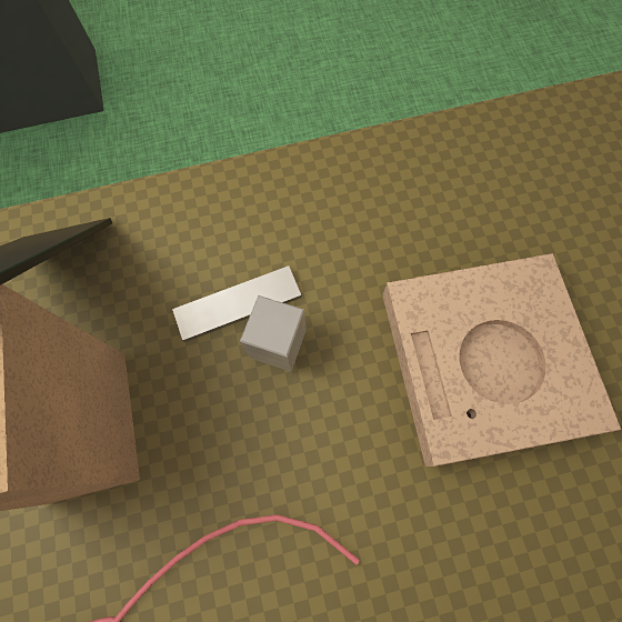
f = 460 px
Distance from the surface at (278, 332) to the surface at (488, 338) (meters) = 0.132
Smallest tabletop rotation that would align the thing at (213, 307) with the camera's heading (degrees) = 70
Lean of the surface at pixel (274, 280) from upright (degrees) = 90
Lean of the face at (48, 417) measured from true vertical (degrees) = 0
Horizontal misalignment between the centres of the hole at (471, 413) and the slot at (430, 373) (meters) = 0.032
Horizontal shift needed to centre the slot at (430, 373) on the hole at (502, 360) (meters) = 0.044
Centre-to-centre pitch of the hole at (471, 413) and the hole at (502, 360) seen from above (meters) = 0.038
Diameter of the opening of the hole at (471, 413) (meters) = 0.006
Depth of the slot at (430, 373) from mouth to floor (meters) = 0.004
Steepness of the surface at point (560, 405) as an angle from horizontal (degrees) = 0
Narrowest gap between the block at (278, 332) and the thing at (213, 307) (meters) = 0.004
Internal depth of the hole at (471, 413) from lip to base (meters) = 0.010
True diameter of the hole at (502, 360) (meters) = 0.051
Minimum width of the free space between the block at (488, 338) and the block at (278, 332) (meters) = 0.055
